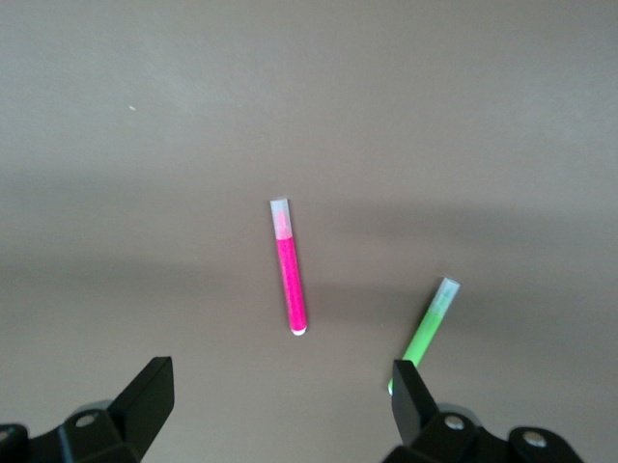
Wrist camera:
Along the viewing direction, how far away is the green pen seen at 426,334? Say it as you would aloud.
fourteen inches
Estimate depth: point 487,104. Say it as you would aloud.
twelve inches
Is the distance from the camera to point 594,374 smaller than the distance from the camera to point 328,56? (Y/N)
N
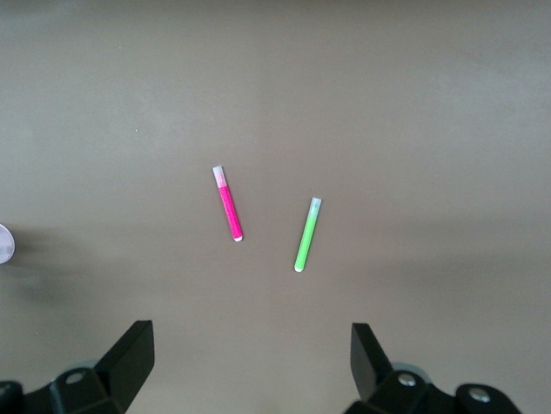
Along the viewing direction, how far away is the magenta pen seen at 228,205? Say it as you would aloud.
twenty-three inches
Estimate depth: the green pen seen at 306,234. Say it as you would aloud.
twenty-three inches
